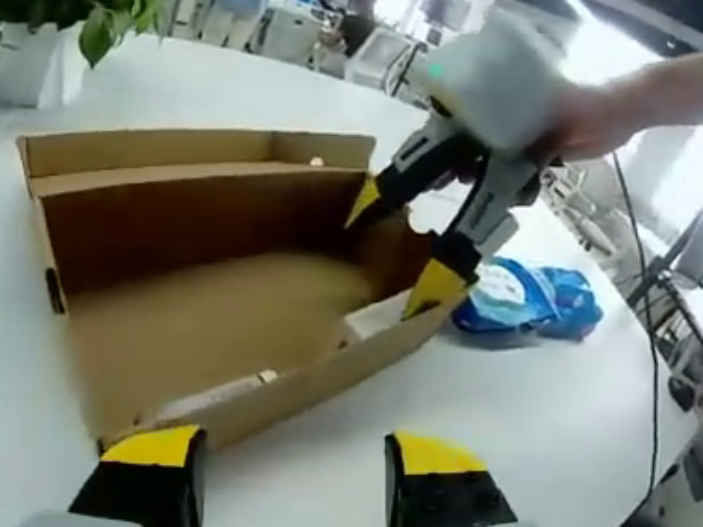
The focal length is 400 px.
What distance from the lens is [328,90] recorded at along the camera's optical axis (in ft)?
2.966

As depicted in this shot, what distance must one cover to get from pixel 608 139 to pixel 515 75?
9.2 centimetres

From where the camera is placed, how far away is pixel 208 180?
0.259 m

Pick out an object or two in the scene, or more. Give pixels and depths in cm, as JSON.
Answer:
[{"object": "cardboard shoe box", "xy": [186, 309], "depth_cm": 27.3}]

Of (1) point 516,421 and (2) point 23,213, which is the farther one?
(1) point 516,421

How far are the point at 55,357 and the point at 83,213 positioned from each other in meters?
0.097

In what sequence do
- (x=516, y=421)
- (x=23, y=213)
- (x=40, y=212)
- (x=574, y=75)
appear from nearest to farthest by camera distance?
(x=40, y=212), (x=574, y=75), (x=23, y=213), (x=516, y=421)

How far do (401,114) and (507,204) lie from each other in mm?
849

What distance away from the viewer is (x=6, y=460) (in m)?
0.135

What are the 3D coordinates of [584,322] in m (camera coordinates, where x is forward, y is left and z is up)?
(0.489, -0.335, -0.084)

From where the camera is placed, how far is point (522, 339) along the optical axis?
1.471 feet

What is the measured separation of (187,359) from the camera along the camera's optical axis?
0.802 feet

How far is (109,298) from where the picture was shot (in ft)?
0.812

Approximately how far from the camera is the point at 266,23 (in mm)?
2528

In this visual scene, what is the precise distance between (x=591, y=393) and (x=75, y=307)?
56.9cm

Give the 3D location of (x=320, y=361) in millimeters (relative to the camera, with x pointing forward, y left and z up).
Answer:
(194, 15, -49)

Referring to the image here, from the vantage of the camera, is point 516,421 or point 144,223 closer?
point 144,223

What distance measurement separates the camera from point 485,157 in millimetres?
243
